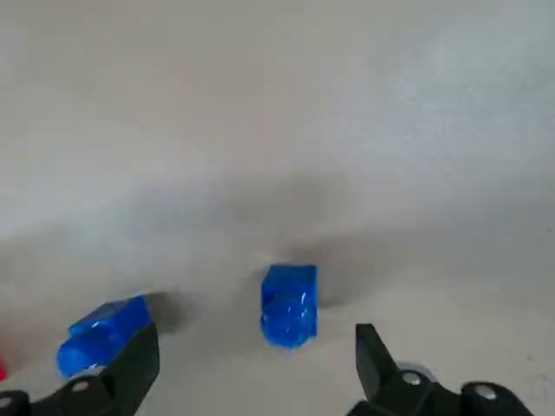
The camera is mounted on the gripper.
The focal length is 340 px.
Is the inner blue block seen at (104, 334) right of the gripper or left of it?
Left.
Along the approach direction, how far is the inner blue block seen at (104, 334) past the fingertips in cm? Round it. Spell it out.
Four centimetres.
Is the robot's tool lined up with the outer blue block seen at (289, 304), allowing 2.7 centimetres of error? Return a boolean.
True
Which way, up or down in its own camera frame, should the end effector shift to point directly at the inner blue block seen at (104, 334)?
Down.
